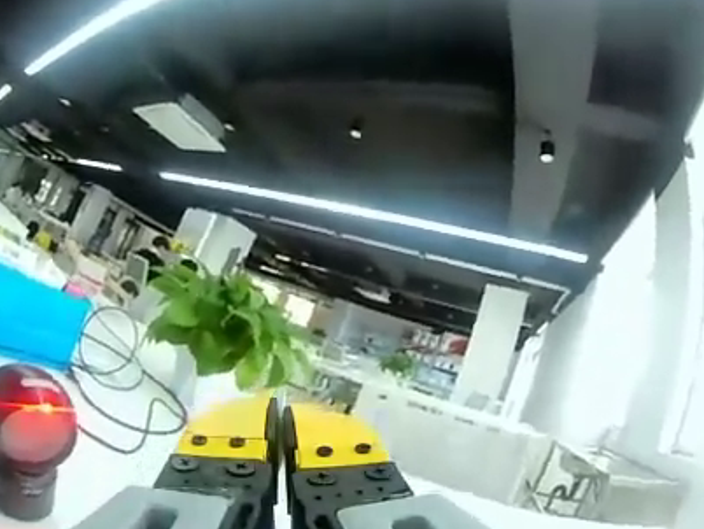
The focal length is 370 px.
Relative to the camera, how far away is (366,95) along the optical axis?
2633 millimetres

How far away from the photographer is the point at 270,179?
438.7 centimetres

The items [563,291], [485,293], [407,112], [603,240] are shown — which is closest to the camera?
[407,112]

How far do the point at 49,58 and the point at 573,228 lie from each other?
6146mm

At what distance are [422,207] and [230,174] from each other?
250.4cm

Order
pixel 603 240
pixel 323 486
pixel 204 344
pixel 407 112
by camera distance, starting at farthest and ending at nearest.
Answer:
pixel 603 240 → pixel 407 112 → pixel 204 344 → pixel 323 486

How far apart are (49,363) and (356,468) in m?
0.646

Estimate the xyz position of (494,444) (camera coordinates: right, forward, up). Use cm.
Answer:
(38.8, 85.3, -47.7)

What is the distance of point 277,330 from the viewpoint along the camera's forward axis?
71.2cm

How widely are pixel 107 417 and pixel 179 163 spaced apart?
4.943 meters

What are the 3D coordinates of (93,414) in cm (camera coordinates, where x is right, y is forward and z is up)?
(-37.3, 42.7, -24.1)

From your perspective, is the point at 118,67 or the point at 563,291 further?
the point at 563,291

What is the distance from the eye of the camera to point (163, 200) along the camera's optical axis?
5.172 meters

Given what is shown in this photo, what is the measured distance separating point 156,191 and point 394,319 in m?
4.188

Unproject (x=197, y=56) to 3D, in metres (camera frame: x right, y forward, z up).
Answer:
(-1.312, 2.660, 1.801)

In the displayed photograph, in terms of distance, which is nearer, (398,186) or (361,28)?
(361,28)

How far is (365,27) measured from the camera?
2028mm

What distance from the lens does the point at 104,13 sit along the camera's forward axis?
6.559 feet

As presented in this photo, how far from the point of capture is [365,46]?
218.2 cm

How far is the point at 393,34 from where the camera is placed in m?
2.021

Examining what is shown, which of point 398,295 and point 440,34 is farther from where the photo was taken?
point 398,295

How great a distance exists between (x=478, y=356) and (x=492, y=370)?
0.292m

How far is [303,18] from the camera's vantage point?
2072 mm
